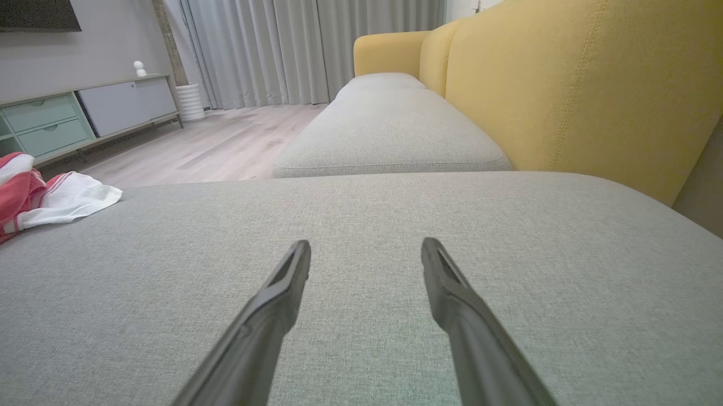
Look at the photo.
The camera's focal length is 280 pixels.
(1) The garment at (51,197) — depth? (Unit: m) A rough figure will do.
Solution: The depth is 0.38 metres.
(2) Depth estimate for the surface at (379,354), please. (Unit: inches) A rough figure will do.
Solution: The surface at (379,354) sits about 7 inches away.
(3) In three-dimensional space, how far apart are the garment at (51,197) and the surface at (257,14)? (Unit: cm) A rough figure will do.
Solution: About 377 centimetres, straight-line.
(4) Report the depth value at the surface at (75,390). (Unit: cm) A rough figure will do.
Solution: Somewhere near 17 centimetres.
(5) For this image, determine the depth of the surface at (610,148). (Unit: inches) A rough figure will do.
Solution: 20 inches, roughly.
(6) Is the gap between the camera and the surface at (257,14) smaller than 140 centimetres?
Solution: No
